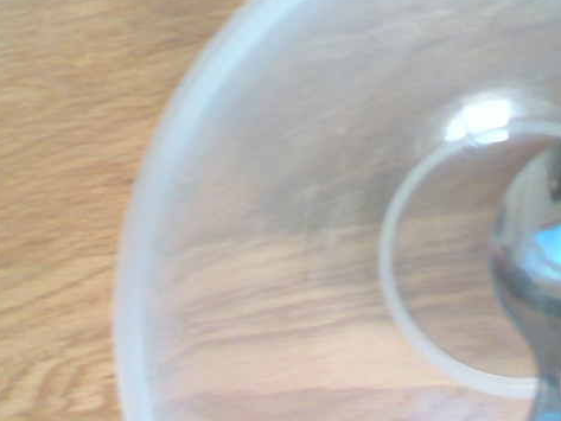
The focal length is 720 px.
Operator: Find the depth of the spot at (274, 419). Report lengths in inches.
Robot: 8.7 in
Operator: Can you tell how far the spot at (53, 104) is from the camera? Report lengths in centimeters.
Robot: 22.1 cm
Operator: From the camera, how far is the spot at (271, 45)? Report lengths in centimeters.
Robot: 20.5 cm
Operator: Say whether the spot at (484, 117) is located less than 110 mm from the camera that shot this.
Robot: No
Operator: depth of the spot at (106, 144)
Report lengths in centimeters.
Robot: 22.0 cm
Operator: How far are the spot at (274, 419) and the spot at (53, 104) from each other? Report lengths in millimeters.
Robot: 117 mm
